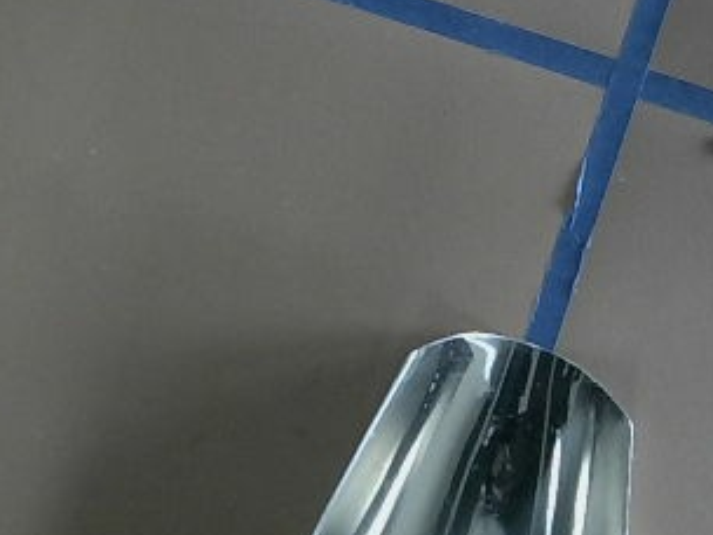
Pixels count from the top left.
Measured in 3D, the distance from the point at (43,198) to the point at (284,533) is thirteen centimetres.
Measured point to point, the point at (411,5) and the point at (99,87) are ten centimetres apart.
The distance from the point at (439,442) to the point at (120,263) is twelve centimetres.
